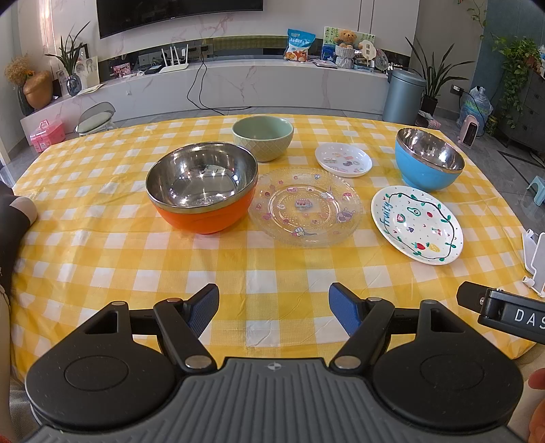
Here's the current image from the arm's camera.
(1) What's the z-distance of point (265, 143) from the camera?
Solution: 35 cm
(2) Find a marble TV bench and give the pixel.
Solution: (238, 85)
(3) Where in the image do you see the yellow checked tablecloth, and how far from the camera (in cm)?
Solution: (238, 272), 26 cm
(4) Find the orange steel-lined bowl. Give the pixel, then the depth in cm.
Solution: (201, 185), 30 cm
(5) closer to camera: the small white plate @ (343, 159) or point (439, 238)?
Solution: point (439, 238)
